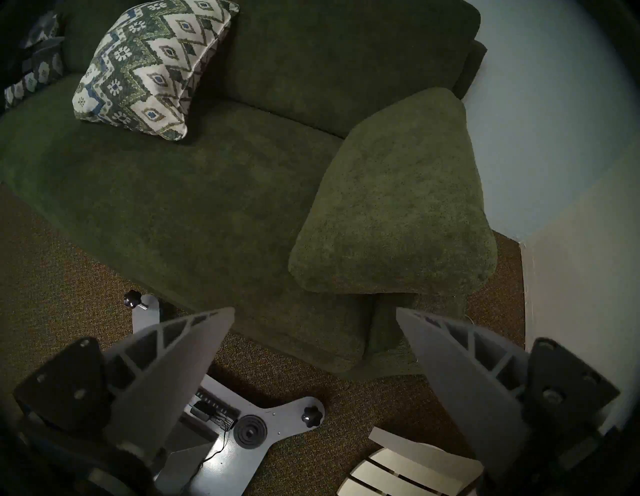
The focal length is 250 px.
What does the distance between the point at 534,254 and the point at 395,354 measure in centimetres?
136.5

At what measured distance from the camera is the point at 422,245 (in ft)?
0.884

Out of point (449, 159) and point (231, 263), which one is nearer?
point (449, 159)

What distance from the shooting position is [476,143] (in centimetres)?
98.9

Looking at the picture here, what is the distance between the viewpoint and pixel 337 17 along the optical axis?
50.9cm

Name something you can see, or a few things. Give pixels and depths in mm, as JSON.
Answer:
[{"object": "plain dark green cushion", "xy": [397, 208], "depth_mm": 301}, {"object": "throw pillow", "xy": [144, 69], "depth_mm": 444}, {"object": "sofa", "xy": [172, 190], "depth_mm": 506}]

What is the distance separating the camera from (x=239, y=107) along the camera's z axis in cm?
70.0

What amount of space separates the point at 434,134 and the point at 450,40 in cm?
36.4

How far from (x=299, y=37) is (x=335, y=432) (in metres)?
1.204

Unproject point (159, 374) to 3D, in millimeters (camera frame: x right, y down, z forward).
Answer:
(-45, 37, 63)

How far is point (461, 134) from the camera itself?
0.378 m

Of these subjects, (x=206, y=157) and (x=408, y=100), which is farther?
(x=206, y=157)

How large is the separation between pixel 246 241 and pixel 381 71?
526 millimetres

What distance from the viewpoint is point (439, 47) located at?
1.631ft

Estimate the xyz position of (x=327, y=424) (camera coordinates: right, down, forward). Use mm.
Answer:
(40, 617, 778)

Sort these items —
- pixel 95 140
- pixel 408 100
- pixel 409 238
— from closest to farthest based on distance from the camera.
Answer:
pixel 409 238
pixel 408 100
pixel 95 140

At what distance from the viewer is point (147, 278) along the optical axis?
48.3 centimetres

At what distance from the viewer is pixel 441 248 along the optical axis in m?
0.260
